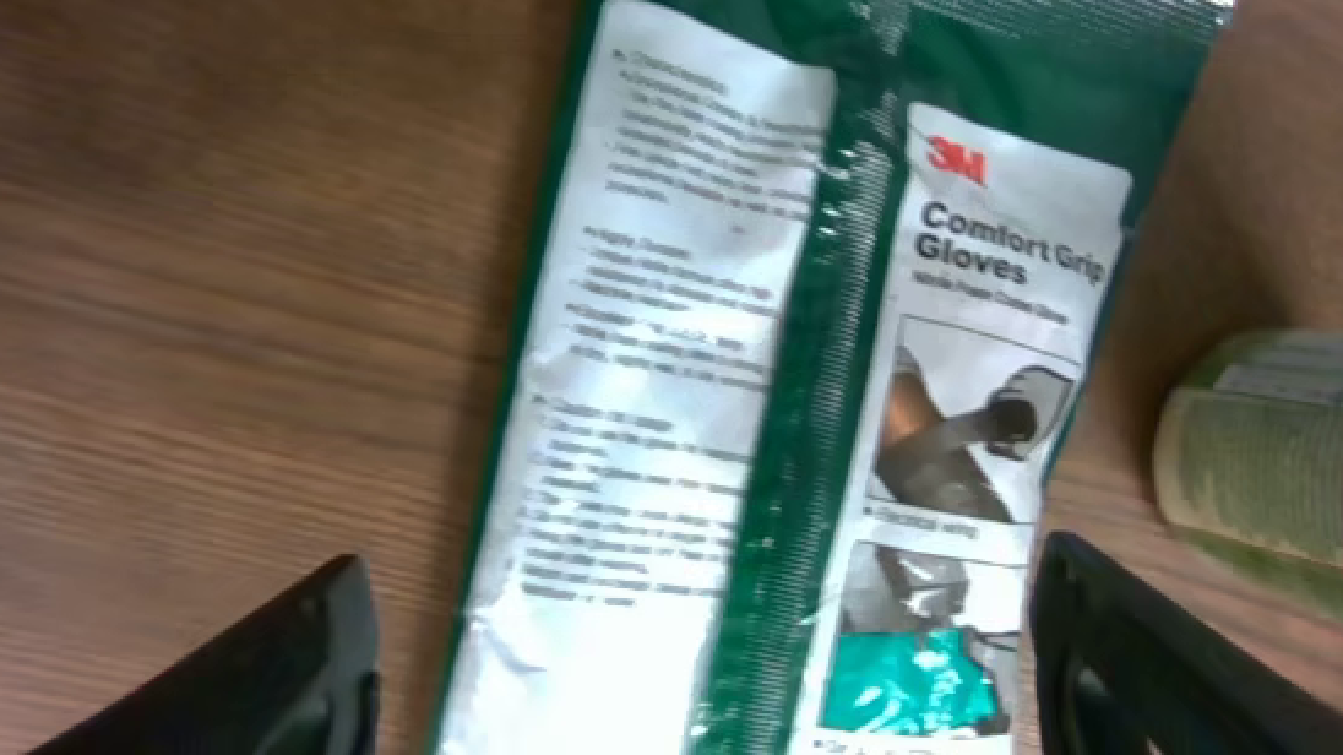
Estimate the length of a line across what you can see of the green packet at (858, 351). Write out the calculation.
Physical span ≈ 12.8 cm
Edges: (524, 282), (1074, 397)
Span in pixels = sqrt((1074 - 524)^2 + (397 - 282)^2) = 562 px
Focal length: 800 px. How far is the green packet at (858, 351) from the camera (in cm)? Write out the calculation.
Distance from the camera = focal length * physical span / span in pixels = 800 * 12.8 / 562 = 18.2 cm
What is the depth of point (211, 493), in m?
0.156
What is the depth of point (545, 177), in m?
0.160
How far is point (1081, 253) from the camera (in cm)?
18.7
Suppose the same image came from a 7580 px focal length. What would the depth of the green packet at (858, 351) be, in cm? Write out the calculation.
Distance from the camera = focal length * physical span / span in pixels = 7580 * 12.8 / 562 = 172.6 cm
